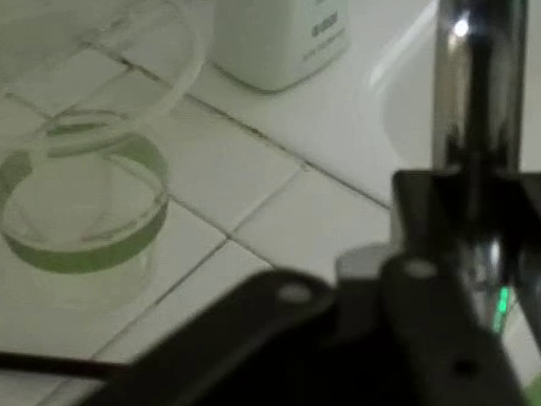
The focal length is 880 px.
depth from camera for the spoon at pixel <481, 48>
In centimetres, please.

Roughly 15.9 cm.

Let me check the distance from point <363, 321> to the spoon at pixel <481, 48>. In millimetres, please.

Best guess: 62 mm.

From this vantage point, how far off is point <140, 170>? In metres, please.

Close to 0.301 m.

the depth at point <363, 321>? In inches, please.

Its depth is about 4.9 in.

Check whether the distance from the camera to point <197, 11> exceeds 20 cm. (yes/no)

yes

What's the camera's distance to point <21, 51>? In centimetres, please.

Looks like 43.1 cm.

